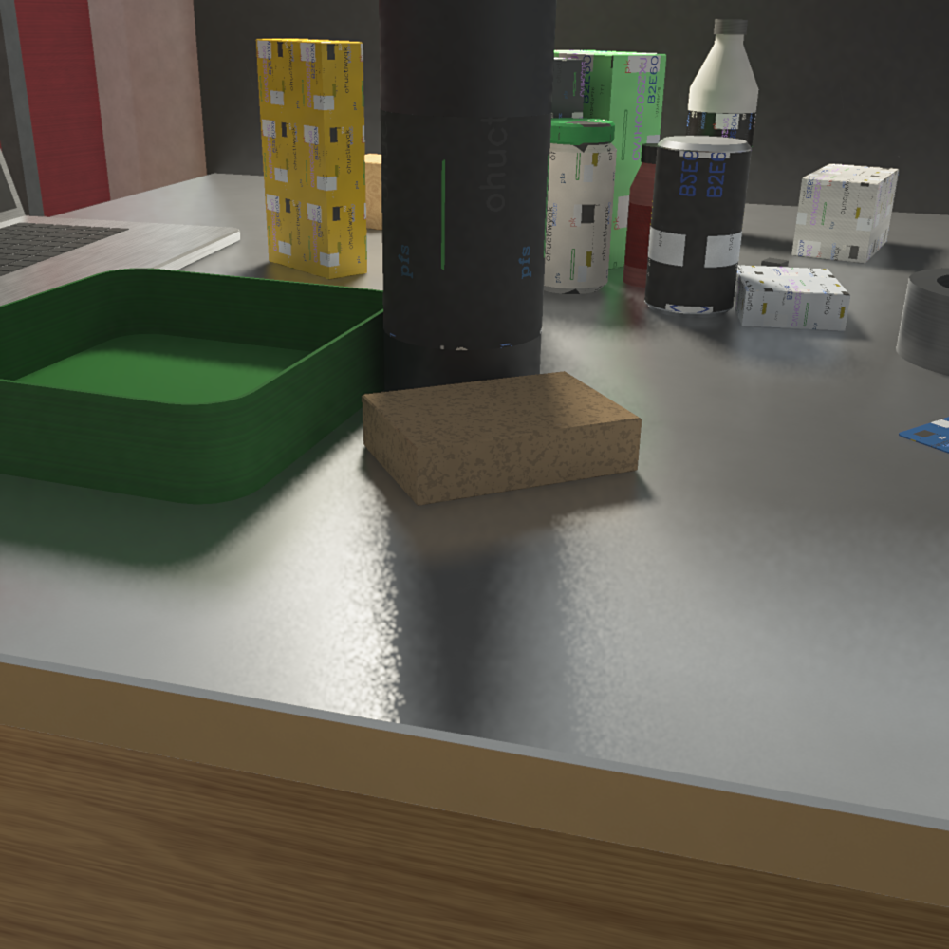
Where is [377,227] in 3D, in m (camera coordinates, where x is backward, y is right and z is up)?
(-1.072, -0.098, 0.250)

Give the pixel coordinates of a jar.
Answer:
(579,205)

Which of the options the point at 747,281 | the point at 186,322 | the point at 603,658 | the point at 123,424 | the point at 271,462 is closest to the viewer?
the point at 603,658

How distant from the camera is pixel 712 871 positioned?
126.3cm

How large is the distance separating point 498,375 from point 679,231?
10.30 inches

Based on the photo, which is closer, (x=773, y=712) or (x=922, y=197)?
(x=773, y=712)

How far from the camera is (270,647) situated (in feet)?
1.183

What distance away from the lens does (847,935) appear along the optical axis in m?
1.178

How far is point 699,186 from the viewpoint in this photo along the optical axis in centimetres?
73.5

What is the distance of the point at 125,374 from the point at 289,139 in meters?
0.322

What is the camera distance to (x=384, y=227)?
0.554 metres

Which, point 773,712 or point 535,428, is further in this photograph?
point 535,428

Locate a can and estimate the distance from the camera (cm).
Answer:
[697, 225], 74.5 cm

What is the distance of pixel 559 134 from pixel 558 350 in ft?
0.649

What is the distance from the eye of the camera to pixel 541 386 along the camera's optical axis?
0.537m

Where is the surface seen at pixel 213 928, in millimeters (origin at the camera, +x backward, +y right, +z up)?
(-1170, -288, -502)

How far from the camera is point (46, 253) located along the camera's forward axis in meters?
0.876

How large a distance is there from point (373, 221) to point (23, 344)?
1.709 ft

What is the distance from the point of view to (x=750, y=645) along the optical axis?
1.206 feet
